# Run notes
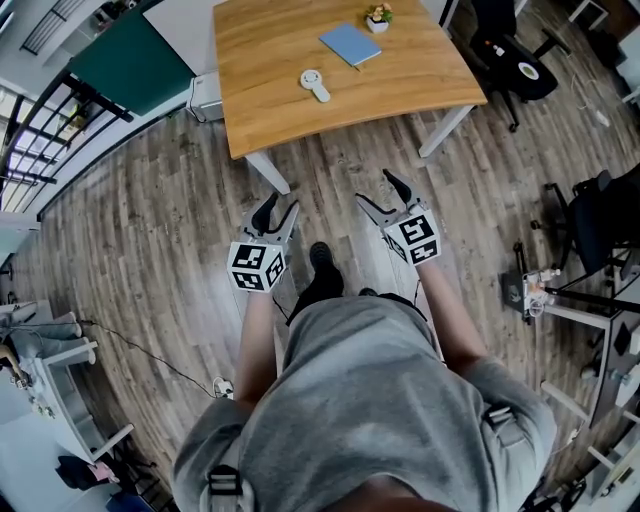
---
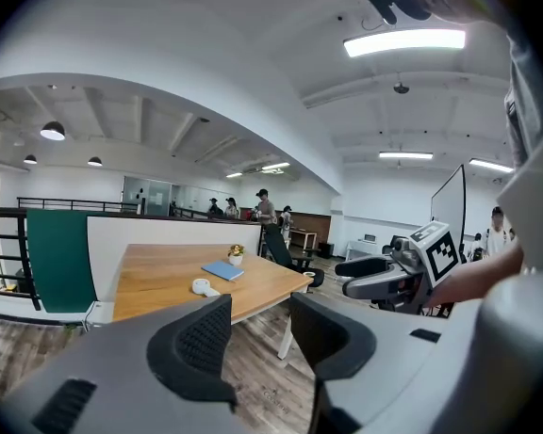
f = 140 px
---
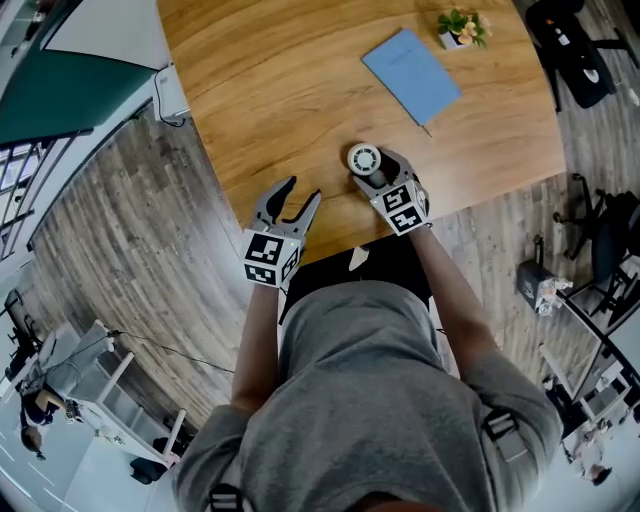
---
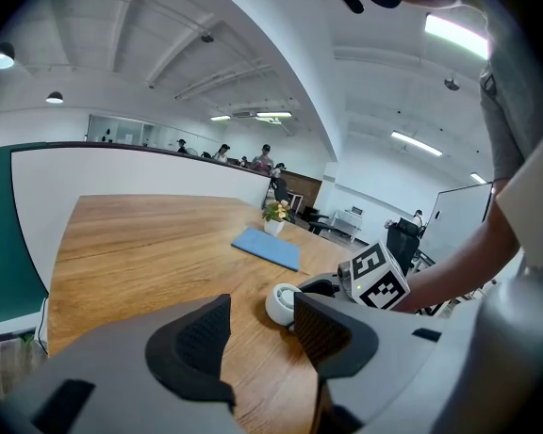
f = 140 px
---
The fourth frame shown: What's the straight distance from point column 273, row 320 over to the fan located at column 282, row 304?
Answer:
~4 cm
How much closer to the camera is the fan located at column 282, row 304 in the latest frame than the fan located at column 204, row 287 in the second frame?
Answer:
30 cm
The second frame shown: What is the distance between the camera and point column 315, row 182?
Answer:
~539 cm
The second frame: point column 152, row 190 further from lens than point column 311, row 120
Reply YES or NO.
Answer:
YES
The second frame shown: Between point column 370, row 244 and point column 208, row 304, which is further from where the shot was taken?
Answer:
Point column 370, row 244
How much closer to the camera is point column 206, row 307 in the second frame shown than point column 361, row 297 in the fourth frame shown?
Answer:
7 cm
